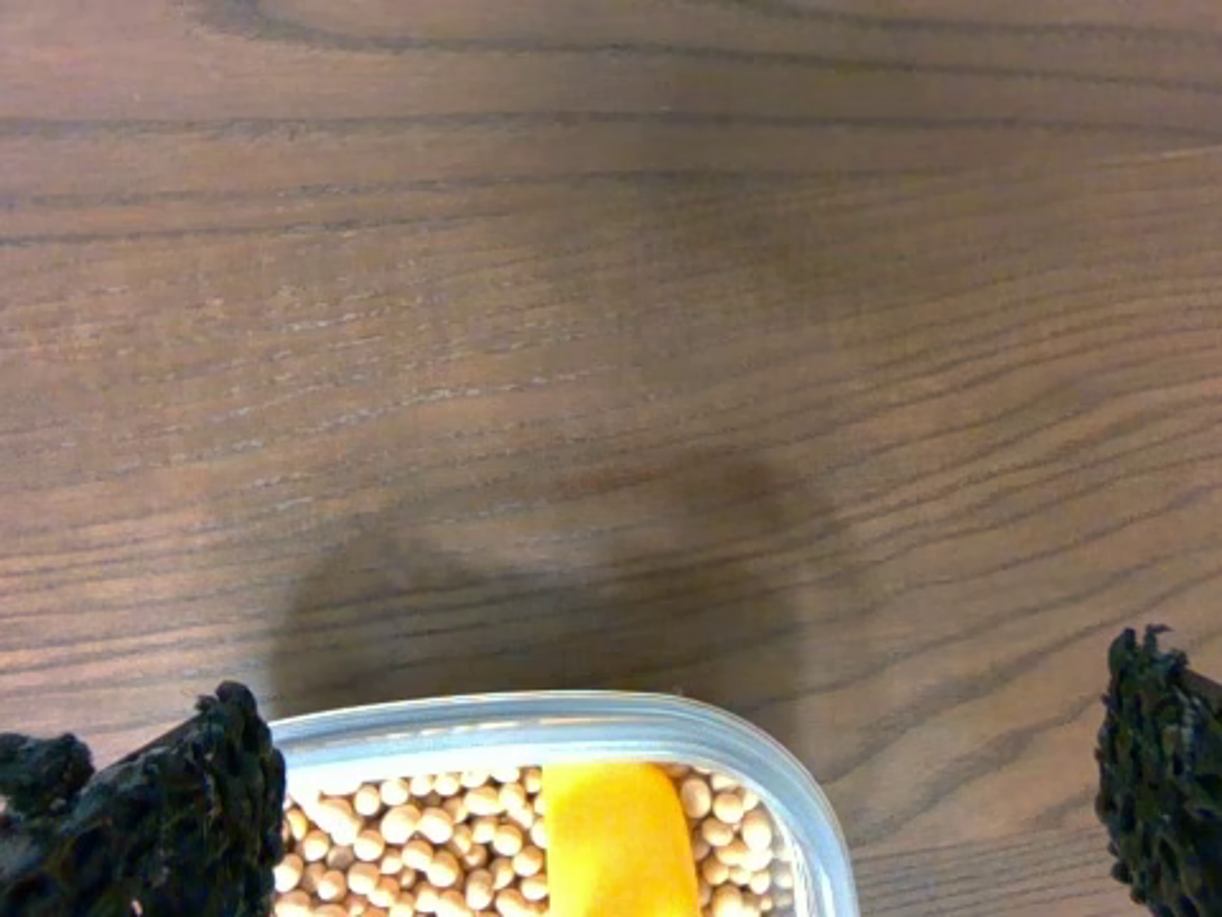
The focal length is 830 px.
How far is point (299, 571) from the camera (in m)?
0.224
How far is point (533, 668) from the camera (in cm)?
22.8
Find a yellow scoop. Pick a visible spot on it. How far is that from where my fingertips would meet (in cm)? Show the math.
Where the fingertips would meet: at (662, 757), depth ≈ 9.5 cm
Yellow scoop: at (617, 831), depth ≈ 16.7 cm
Forward = object depth − fingertip depth = 16.7 − 9.5 = 7.2 cm
Right of the fingertips ≈ -0.9 cm
Down from the fingertips ≈ 4.2 cm
Distance = √(forward² + right² + down²) = √(7.2² + (-0.9)² + 4.2²) = 8.4 cm
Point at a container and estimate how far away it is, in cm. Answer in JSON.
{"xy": [347, 747], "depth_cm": 15.8}
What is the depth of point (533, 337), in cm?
22.8
